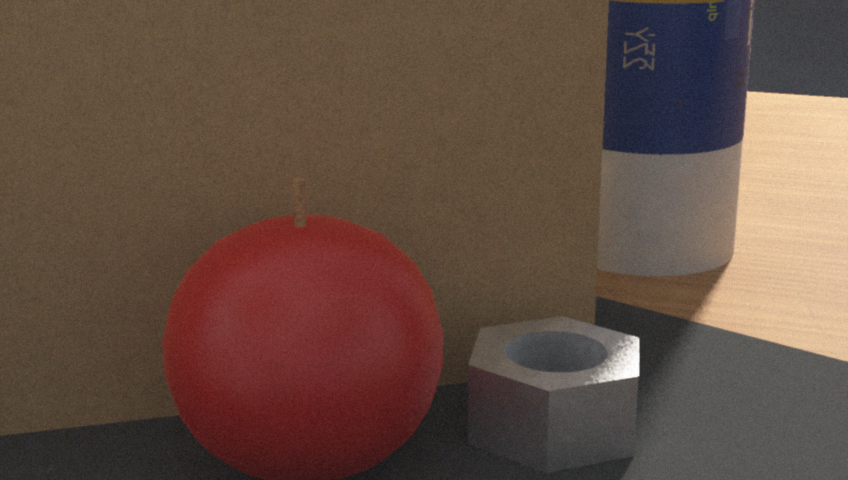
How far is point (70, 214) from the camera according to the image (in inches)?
11.62

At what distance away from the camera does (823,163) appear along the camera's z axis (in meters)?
0.542

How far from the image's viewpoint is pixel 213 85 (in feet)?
0.966

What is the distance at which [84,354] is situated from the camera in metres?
0.306

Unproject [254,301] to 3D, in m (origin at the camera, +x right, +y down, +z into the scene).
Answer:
(-0.034, 0.012, 0.259)

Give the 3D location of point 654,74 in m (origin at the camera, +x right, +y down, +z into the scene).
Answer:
(0.070, -0.050, 0.392)

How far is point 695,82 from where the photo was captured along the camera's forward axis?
1.291 ft

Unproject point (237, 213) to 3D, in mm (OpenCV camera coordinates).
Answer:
(-44, -6, 305)

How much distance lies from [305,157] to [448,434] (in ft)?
0.243

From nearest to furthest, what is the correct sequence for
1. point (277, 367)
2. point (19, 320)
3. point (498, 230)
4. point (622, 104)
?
point (277, 367), point (19, 320), point (498, 230), point (622, 104)

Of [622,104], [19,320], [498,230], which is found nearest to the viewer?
[19,320]

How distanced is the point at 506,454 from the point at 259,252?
0.076 m

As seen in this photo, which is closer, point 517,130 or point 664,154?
point 517,130

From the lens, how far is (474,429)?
11.79 inches

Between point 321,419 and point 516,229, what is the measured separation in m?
0.089

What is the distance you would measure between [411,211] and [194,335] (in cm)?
7.4

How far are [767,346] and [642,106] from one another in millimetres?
85

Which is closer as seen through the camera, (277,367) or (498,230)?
(277,367)

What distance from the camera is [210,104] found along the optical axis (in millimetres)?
296

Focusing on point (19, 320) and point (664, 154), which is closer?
point (19, 320)

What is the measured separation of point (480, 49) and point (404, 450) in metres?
0.096

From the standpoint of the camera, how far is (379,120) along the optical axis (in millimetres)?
307

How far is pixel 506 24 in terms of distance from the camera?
308 millimetres
